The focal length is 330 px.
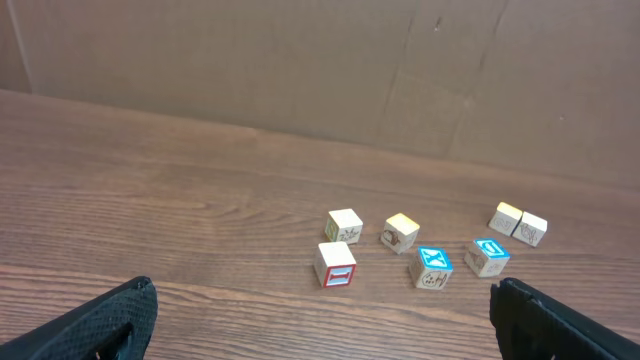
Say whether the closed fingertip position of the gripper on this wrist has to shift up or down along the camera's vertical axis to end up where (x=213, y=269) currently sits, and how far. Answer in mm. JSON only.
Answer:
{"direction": "down", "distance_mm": 51}

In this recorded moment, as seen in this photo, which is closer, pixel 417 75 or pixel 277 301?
pixel 277 301

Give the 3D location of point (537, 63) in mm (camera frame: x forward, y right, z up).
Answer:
(568, 382, 207)

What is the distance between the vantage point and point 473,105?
60.3cm

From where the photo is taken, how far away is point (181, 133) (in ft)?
1.752

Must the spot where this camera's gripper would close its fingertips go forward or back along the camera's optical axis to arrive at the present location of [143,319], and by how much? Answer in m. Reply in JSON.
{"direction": "back", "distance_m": 0.017}

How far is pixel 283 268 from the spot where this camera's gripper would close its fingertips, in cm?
23.9

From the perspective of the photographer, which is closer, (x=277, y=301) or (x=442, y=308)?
(x=277, y=301)

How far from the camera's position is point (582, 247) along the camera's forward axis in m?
0.456

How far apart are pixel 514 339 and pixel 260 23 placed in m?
0.567

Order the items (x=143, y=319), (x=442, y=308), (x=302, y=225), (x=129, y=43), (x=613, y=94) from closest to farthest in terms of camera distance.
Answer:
(x=143, y=319)
(x=442, y=308)
(x=302, y=225)
(x=129, y=43)
(x=613, y=94)

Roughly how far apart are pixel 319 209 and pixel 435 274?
163 mm

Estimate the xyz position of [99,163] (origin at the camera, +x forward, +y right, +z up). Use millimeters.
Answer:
(422, -291, 23)

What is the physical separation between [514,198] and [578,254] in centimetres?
13.3

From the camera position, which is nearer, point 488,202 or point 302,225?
point 302,225

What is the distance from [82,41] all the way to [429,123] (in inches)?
25.11

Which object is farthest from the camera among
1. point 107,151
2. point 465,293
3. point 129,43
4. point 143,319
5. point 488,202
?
point 129,43

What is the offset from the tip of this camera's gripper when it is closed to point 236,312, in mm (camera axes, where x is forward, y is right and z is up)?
(179, -71, -78)

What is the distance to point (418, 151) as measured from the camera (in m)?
0.648

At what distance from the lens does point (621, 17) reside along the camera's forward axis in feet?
1.756

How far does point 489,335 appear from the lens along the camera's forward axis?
8.4 cm

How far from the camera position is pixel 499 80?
581 millimetres

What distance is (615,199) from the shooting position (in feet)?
2.045

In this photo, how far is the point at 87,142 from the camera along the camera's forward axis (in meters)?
0.460

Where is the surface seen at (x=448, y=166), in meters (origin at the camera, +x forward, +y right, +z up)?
(0.617, 0.242, 0.027)

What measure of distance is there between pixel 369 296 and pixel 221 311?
0.451 ft

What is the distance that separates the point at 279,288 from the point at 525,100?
0.573 meters
